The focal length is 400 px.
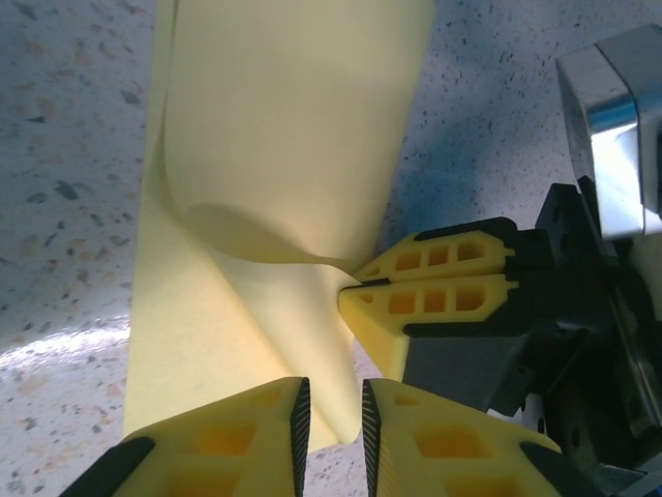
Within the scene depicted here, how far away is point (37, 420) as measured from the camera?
0.103 metres

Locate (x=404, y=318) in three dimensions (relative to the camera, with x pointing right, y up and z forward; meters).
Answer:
(0.025, -0.024, 0.137)

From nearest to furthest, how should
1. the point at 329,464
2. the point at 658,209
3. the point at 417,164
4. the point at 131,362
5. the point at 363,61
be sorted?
the point at 658,209 → the point at 131,362 → the point at 363,61 → the point at 417,164 → the point at 329,464

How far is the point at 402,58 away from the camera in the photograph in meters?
0.152

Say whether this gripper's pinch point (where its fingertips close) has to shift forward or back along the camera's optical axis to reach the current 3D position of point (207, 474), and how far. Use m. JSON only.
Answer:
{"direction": "back", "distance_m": 0.037}

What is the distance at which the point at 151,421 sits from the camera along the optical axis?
0.126 metres

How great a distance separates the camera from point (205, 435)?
0.067 meters

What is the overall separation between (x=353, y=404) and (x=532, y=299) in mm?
98

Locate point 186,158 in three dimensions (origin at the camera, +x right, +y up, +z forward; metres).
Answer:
(-0.039, 0.024, 0.109)

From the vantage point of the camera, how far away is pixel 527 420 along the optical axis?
0.503 feet

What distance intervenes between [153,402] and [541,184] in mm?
265

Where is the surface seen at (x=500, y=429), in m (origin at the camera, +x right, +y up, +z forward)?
(0.028, -0.030, 0.065)

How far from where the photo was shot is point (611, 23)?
0.896 feet

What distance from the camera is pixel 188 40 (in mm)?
100

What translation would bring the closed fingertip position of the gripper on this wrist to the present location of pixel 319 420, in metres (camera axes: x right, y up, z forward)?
(-0.007, -0.044, 0.089)

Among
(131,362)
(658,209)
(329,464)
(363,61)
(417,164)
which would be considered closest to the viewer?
(658,209)

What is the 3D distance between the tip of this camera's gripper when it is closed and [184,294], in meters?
0.057

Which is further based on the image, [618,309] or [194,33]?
[618,309]

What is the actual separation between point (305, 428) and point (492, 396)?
83mm

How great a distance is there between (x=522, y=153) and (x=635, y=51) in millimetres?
152

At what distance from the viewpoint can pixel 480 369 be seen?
0.131m

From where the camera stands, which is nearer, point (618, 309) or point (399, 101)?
point (618, 309)

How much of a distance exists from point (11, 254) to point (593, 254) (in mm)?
164

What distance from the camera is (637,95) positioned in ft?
0.276

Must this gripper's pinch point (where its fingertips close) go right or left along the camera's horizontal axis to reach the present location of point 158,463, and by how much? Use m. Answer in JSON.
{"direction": "left", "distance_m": 0.026}

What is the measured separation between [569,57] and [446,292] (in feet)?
0.255
